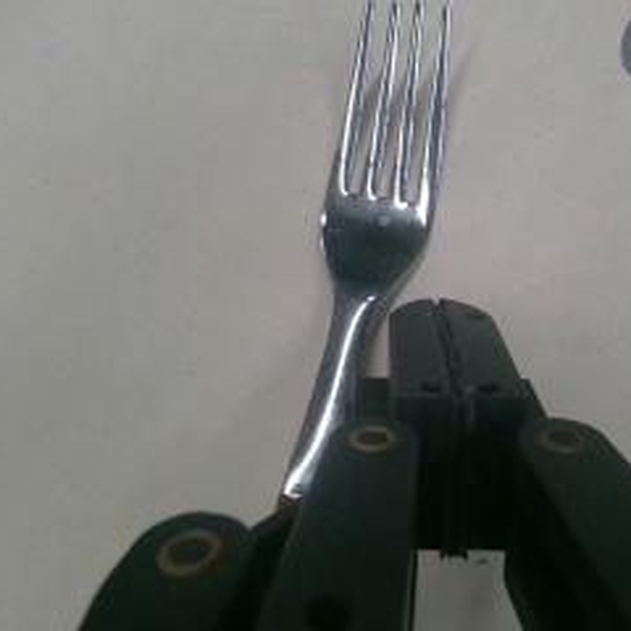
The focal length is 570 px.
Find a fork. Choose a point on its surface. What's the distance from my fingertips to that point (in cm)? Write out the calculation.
Where the fingertips would meet: pixel (425, 353), depth ≈ 11.4 cm
Fork: pixel (377, 219), depth ≈ 12.7 cm
Ahead = object depth − fingertip depth = 12.7 − 11.4 = 1.3 cm
Right of the fingertips ≈ -1.0 cm
Down from the fingertips ≈ -2.9 cm
Total distance = √(ahead² + right² + down²) = √(1.3² + (-1.0)² + (-2.9)²) = 3.3 cm
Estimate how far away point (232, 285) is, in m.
0.12
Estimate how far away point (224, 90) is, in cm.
13.8
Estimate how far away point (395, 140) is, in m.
0.13
